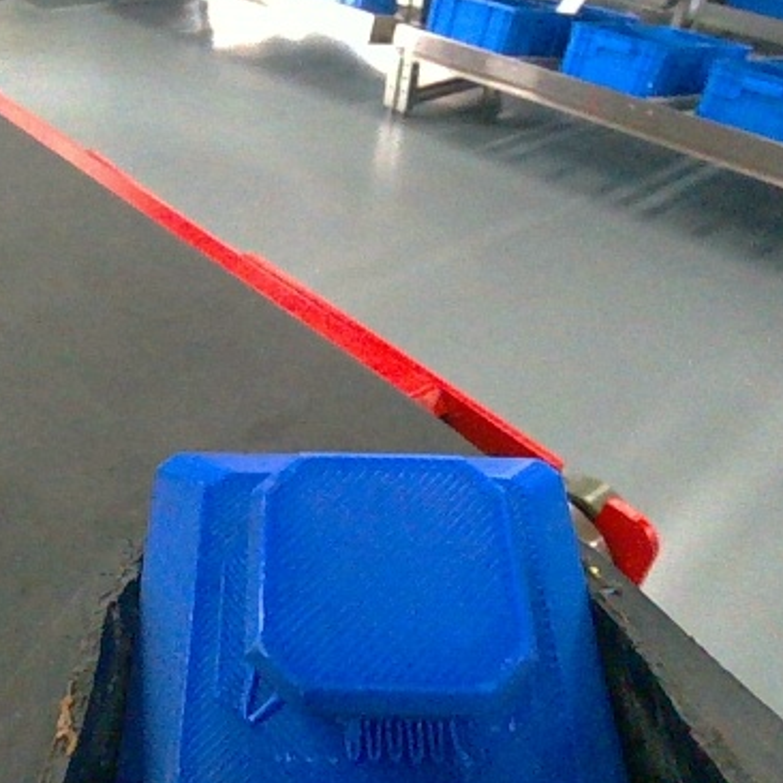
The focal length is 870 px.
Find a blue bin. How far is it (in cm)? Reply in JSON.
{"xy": [366, 696], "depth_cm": 6.9}
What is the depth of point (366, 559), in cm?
7.7
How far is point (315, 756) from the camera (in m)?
0.071
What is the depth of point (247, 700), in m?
0.074
